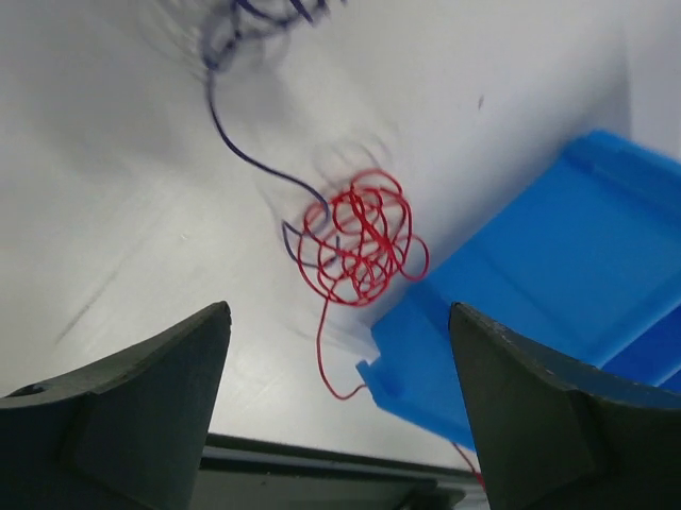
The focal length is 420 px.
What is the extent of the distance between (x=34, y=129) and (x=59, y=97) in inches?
0.56

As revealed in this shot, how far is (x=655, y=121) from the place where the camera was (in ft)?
0.975

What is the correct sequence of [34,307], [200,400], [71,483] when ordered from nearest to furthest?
[71,483], [200,400], [34,307]

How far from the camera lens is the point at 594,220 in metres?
0.242

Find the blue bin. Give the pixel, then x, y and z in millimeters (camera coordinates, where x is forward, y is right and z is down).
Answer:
[553, 266], at (243, 123, 3)

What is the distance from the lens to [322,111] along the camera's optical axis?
7.13 inches

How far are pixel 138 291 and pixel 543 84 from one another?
0.237m

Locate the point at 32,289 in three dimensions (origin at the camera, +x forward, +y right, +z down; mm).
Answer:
(174, -131, 12)

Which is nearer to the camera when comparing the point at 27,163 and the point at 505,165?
the point at 27,163

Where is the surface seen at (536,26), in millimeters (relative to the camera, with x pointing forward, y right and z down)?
(202, 95, -115)

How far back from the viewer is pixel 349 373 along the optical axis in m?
0.327

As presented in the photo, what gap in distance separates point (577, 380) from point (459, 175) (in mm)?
183

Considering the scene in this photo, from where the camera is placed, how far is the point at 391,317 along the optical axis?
292 mm

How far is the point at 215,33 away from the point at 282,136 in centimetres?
4.7

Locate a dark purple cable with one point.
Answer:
(249, 7)

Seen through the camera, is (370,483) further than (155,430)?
Yes

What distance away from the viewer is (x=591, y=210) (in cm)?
24.6

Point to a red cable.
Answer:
[362, 239]

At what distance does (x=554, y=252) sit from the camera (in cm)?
24.7

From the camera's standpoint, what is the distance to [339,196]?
0.214m
